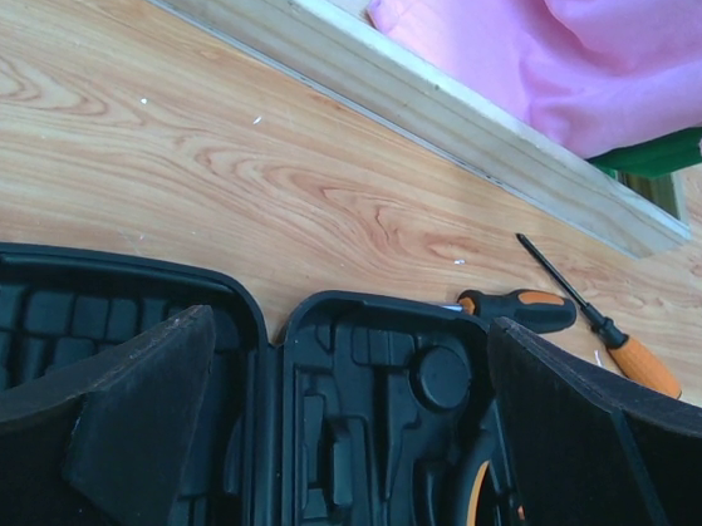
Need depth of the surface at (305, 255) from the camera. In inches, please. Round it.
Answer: Approximately 11 inches.
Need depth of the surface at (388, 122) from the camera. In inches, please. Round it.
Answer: Approximately 14 inches.
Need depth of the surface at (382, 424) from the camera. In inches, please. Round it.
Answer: Approximately 10 inches.
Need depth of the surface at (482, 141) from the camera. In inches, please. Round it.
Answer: Approximately 14 inches.
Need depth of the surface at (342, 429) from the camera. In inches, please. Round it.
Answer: Approximately 9 inches.
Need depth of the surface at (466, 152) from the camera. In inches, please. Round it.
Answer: Approximately 14 inches.
